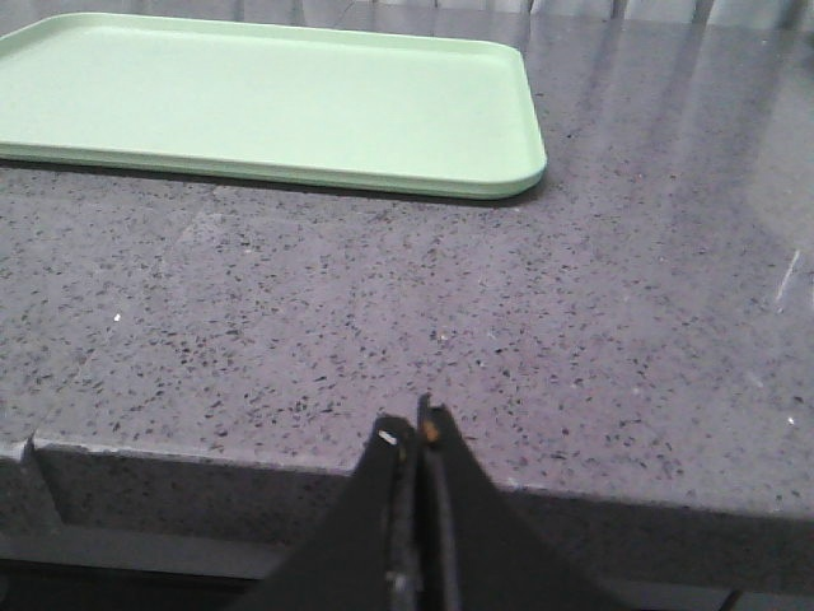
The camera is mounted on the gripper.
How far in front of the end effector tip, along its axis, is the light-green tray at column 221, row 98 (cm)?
31.6 centimetres.

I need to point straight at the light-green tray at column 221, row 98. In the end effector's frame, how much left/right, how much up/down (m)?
0.120 metres to the left, 0.045 metres up.

